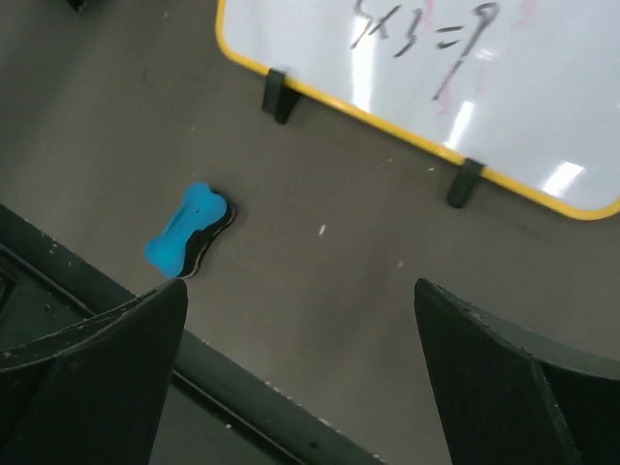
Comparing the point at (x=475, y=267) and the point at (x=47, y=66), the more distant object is the point at (x=47, y=66).
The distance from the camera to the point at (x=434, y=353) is 0.124 m.
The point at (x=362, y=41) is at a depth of 0.244 m.
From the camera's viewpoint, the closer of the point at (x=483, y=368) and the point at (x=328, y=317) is the point at (x=483, y=368).
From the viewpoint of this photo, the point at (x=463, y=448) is 0.102 m away.
